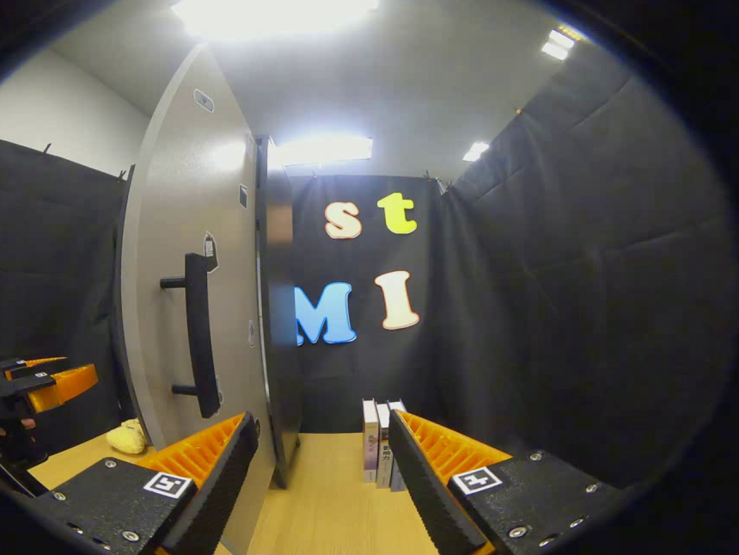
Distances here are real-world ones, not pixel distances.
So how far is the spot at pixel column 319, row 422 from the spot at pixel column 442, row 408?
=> About 19.3 cm
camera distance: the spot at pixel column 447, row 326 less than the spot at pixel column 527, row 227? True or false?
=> False
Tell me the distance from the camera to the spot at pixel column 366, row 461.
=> About 18.9 cm
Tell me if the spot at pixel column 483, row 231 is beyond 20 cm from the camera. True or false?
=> True
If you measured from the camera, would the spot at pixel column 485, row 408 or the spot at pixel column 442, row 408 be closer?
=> The spot at pixel column 485, row 408
